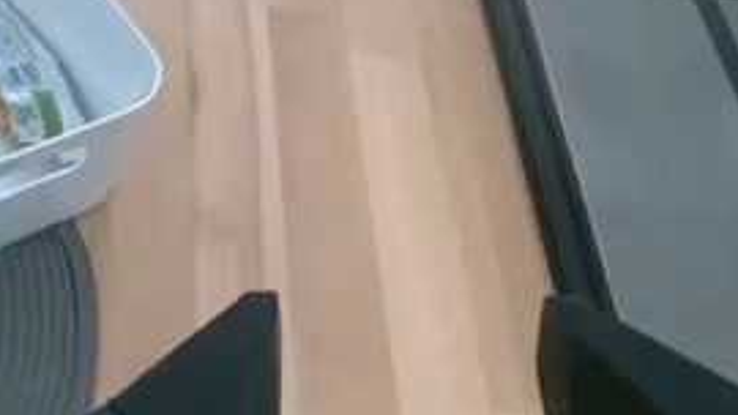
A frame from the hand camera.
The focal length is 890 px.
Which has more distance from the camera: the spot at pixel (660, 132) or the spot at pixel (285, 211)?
The spot at pixel (660, 132)

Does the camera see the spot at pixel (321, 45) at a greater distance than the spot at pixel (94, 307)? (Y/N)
Y

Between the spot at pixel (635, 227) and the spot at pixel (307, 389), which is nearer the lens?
The spot at pixel (307, 389)

